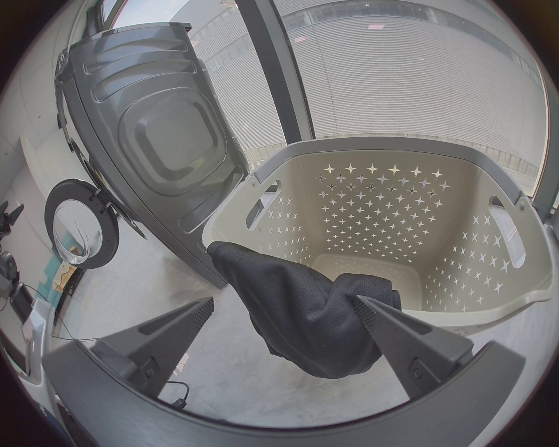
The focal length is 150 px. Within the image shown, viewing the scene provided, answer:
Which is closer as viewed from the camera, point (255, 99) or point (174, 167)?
point (174, 167)

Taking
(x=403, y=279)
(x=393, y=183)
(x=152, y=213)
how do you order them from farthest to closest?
(x=403, y=279), (x=152, y=213), (x=393, y=183)

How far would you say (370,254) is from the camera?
15.16 inches

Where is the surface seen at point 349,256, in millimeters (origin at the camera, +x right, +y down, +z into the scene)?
(210, 100, 427)

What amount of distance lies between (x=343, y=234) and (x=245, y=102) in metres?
0.71

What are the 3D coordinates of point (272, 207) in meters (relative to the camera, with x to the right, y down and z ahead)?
(-0.013, -0.027, 0.262)

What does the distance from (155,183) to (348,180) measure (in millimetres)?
412

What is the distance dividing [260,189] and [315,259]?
1.016ft

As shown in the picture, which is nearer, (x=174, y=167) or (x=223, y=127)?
(x=174, y=167)

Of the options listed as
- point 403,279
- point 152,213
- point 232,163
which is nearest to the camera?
point 152,213

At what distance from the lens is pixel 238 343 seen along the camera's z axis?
0.35 metres

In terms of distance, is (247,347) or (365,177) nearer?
(365,177)

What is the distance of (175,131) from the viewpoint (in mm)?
292

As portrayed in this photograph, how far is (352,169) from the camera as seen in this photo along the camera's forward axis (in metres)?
0.26

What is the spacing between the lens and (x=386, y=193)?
25.2 centimetres

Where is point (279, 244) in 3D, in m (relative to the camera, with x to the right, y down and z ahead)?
(-0.001, 0.040, 0.289)

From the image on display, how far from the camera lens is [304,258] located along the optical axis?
1.308ft

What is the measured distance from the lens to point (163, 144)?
10.76 inches

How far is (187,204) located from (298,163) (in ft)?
0.96

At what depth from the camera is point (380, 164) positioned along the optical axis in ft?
0.74

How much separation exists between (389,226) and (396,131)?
0.44m

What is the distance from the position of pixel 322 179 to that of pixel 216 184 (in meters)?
0.31

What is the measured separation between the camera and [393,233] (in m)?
0.30
